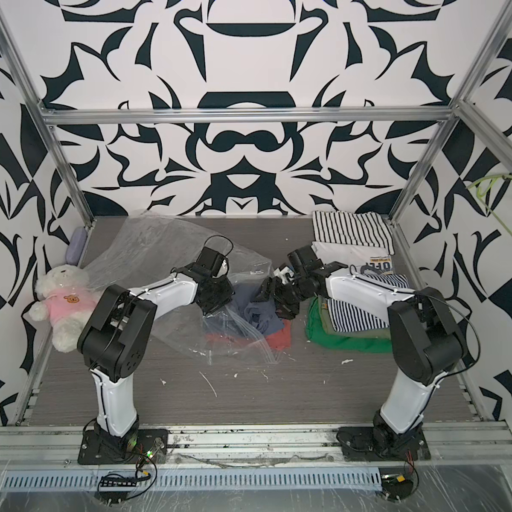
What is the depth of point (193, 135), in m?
1.020
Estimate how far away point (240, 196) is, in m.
1.193
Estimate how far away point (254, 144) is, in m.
1.047
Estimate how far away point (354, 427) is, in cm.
76.7
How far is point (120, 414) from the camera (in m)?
0.606
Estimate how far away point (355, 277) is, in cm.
64.2
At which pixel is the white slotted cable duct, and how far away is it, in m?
(160, 479), 0.714 m
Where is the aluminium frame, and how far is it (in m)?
(391, 466), 0.735 m
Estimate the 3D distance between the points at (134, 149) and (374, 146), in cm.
77.9
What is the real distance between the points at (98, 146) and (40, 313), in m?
0.539
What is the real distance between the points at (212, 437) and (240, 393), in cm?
12.2
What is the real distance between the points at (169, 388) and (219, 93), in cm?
82.4
